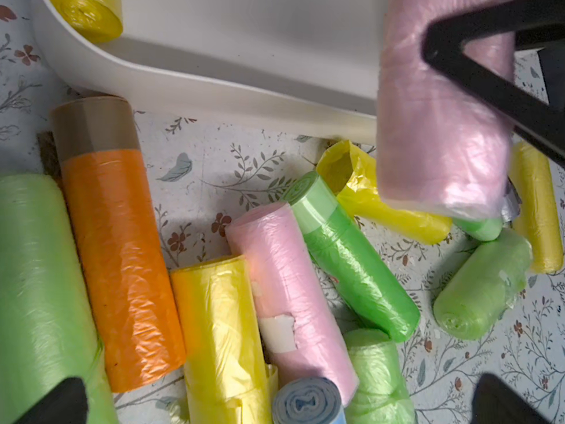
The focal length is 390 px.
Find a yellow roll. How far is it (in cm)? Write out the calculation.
Pixel: (228, 379)
Endpoints: (187, 393), (271, 382)
Apparent size = √((271 − 187)² + (393 − 382)²) = 85 px
Actual size ≈ 4.9 cm
Distance = focal length × actual size ÷ apparent size = 390 × 4.9 ÷ 85 = 22.5 cm
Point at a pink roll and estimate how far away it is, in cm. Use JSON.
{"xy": [444, 140], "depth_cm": 15.6}
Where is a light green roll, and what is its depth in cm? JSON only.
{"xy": [35, 343], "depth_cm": 17.1}
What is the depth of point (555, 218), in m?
0.493
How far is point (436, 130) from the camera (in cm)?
15.7
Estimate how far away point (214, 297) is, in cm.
22.3
